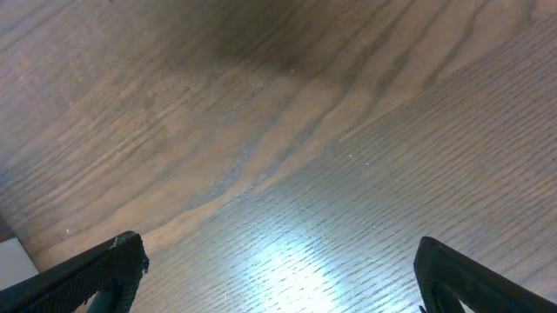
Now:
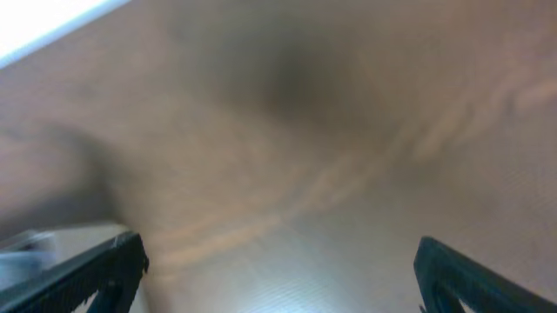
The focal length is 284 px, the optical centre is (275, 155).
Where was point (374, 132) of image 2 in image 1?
[332, 76]
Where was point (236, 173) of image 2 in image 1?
[148, 156]
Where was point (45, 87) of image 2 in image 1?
out of view
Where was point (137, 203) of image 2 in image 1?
[27, 210]
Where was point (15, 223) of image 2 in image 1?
out of view
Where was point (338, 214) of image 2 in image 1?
[290, 196]
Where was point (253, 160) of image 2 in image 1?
[168, 135]
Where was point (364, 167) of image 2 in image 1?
[321, 129]
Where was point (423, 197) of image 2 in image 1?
[401, 163]
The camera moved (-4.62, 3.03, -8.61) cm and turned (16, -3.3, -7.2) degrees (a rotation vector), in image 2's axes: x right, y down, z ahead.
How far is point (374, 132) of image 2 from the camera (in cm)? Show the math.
Same point in image 1: (332, 76)
Lens distortion: small
Without the rotation = (332, 76) rotated by (-16, 3.3, 7.2) degrees = (351, 165)
Parallax in y = 165 - 132 = 33 px
Pixels from centre = 165 - 155 = 10 px
Depth = (focal length × move down - pixels from centre × move ahead) / parallax = (284 × 3.03 - 10 × (-8.61)) / 33 = (860.52 - (-86.1)) / 33 = 946.62 / 33 = 28.7 cm
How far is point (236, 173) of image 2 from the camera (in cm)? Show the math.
Same point in image 1: (148, 156)
Lens distortion: small
Without the rotation = (148, 156) rotated by (-16, 3.3, 7.2) degrees = (159, 221)
Parallax in x = 159 - 236 = -77 px
Pixels from centre = 159 - 275 = -116 px
Depth = (focal length × move right - pixels from centre × move ahead) / parallax = (284 × (-4.62) - (-116) × (-8.61)) / (-77) = (-1312.08 - 998.76) / (-77) = -2310.84 / (-77) = 30.0 cm
